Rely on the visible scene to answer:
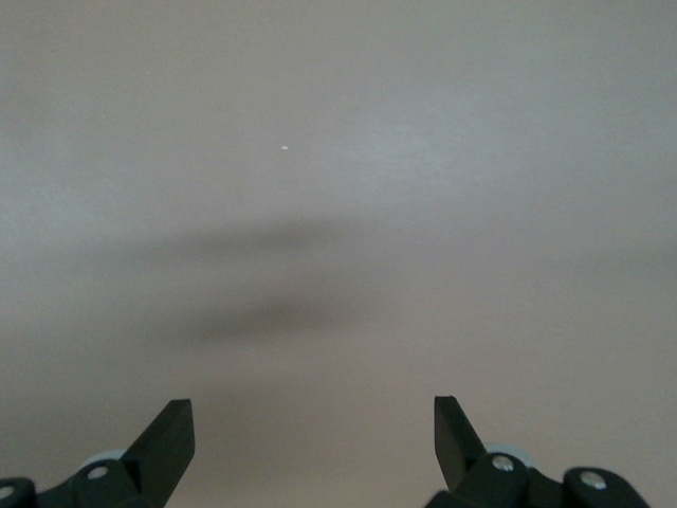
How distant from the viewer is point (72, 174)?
1.525ft

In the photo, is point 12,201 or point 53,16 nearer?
point 53,16

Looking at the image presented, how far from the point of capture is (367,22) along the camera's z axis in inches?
17.11

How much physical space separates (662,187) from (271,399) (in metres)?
0.513

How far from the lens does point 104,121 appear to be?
0.455 m

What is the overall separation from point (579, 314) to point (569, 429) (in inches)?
5.73

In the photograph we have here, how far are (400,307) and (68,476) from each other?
0.479m

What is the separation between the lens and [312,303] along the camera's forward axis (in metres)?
0.481

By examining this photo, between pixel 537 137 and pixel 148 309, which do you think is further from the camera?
pixel 148 309

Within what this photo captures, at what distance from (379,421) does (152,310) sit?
306 millimetres

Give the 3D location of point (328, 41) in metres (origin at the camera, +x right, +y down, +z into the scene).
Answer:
(-0.014, -0.230, 0.437)

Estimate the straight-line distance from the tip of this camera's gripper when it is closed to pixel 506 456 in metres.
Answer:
0.080

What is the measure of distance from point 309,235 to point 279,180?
0.070 metres

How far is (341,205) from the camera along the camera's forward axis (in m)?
0.462

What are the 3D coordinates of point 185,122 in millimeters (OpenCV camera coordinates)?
(-173, -148, 453)

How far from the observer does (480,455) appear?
4.43 inches

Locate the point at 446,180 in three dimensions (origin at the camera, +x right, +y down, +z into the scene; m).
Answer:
(0.118, -0.084, 0.455)

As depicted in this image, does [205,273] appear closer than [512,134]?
No

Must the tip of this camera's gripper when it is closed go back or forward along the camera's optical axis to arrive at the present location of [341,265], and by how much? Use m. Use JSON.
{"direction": "forward", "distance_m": 0.310}

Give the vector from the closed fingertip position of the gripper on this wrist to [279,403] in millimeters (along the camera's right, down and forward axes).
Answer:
(-65, 122, 339)

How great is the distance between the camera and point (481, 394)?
0.494 meters

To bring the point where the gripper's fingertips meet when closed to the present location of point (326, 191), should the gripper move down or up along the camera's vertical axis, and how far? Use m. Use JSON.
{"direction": "up", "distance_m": 0.132}

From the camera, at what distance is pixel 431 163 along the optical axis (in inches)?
17.83

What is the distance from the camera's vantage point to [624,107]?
440 millimetres

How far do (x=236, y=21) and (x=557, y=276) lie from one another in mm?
457
